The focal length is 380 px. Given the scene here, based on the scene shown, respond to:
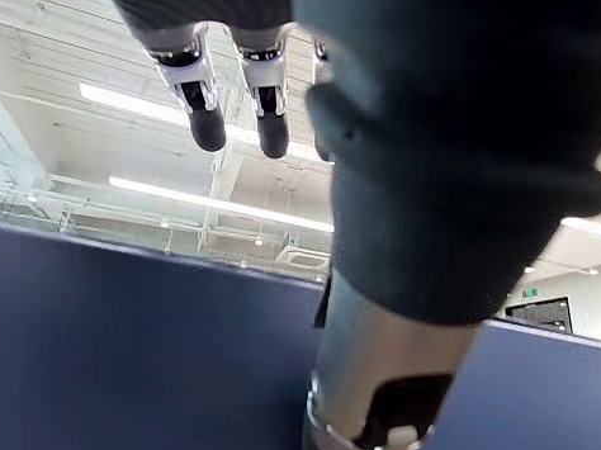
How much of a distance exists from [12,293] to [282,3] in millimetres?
95

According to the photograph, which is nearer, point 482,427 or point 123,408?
point 123,408

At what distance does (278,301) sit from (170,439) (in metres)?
0.045

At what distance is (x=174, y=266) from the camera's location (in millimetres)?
114

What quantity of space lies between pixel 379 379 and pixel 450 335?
18mm

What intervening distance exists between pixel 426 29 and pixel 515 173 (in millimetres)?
24

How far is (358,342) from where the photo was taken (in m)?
0.082

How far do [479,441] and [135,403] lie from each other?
100mm

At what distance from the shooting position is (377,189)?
0.197 ft

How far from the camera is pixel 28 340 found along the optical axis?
3.83 inches

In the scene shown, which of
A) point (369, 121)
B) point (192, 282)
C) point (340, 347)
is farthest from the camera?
point (192, 282)

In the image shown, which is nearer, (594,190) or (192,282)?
(594,190)

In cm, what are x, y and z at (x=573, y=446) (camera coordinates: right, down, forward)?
(9.4, 7.7, 12.9)

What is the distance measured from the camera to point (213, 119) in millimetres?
183

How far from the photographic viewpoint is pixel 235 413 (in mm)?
104

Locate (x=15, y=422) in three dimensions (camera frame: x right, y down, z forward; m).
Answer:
(-0.057, 0.040, 0.080)

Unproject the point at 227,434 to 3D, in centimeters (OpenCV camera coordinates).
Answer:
(-1.9, 5.5, 10.2)

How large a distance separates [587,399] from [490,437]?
0.054m

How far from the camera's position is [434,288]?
7.1 cm

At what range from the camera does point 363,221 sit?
0.069 meters

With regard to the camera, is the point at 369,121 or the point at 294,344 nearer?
the point at 369,121

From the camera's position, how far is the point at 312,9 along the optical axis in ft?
0.193

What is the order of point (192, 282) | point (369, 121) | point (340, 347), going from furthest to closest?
point (192, 282) > point (340, 347) > point (369, 121)
